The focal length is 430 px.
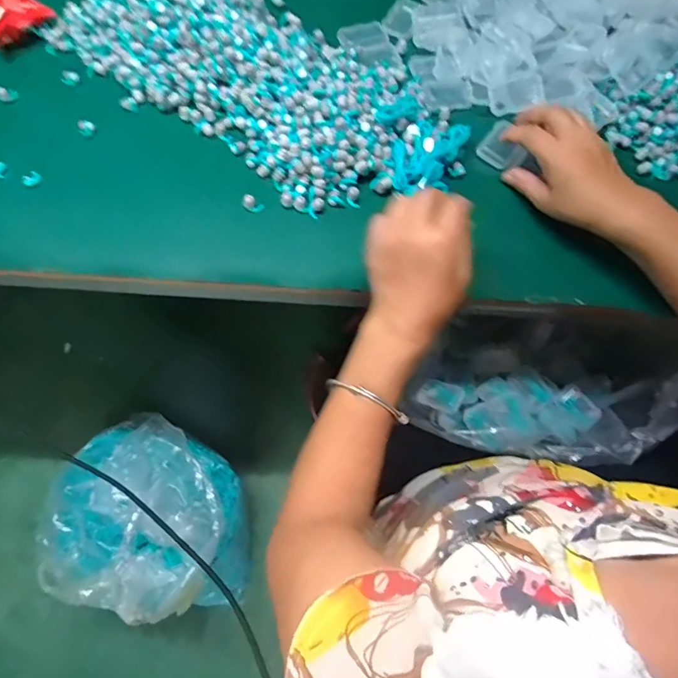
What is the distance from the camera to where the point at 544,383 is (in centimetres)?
57.5

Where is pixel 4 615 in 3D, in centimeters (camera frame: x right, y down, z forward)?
(-71.8, 59.5, 86.3)

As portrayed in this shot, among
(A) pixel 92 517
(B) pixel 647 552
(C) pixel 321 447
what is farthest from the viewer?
(A) pixel 92 517

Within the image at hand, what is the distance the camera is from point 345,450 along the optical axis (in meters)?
0.33

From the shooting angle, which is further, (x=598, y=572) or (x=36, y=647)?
(x=36, y=647)

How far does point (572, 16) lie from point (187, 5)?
432 mm

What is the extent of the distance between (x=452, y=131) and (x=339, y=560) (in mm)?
429

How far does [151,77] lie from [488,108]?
368 mm

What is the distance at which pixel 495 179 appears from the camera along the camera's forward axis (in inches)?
18.24

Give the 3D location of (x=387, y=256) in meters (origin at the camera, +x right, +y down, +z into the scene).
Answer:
(0.037, -0.064, 0.341)

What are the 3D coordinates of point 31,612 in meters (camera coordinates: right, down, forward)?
(-0.670, 0.596, 0.879)

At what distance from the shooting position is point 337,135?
0.43 metres

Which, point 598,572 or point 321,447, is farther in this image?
point 321,447

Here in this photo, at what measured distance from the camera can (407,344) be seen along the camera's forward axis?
0.34 m

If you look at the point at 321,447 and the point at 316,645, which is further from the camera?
the point at 321,447

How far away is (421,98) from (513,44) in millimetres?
120

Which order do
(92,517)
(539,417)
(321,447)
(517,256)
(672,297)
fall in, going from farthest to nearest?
(92,517) → (539,417) → (517,256) → (672,297) → (321,447)

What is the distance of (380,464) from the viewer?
33.4cm

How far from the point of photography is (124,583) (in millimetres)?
593

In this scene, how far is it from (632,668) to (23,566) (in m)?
1.15

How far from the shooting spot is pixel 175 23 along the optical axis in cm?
43.7

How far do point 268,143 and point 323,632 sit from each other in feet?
1.40

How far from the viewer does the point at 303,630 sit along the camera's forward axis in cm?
21.6
